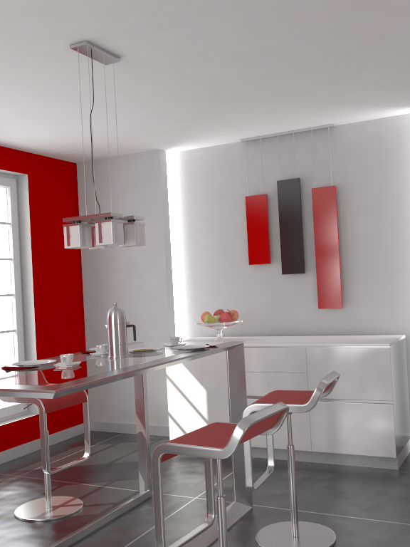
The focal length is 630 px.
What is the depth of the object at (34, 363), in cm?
312.1
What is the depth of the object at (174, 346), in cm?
369.7
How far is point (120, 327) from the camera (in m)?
3.249
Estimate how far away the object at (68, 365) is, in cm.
301.5
